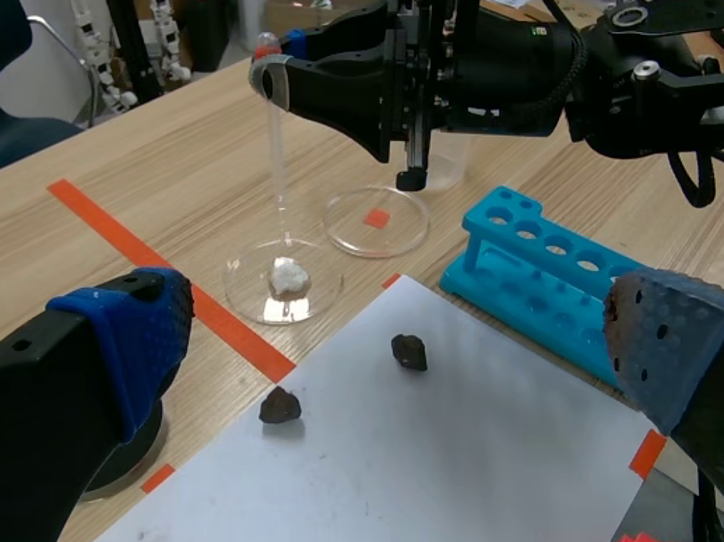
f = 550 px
<question>Using depth, how far is the spot at pixel (84, 538) from the white mineral at (291, 277)? No need to be exact.</question>
<answer>22 cm</answer>
<question>Do you think the spot at pixel (200, 492) or the white mineral at (291, 277) is closer to the camera?</question>
<answer>the spot at pixel (200, 492)</answer>
<question>What's the 3D distance the spot at pixel (196, 355) to the dish at (319, 291)? No need to be exact.</question>
<answer>10 cm</answer>
<question>Checking: how far is the dish at (319, 291) from my camera right now? No need to be exact.</question>
<answer>42 cm</answer>
<question>Could you check if the spot at pixel (330, 373) is closer to the camera than 66 cm?</question>
<answer>yep</answer>
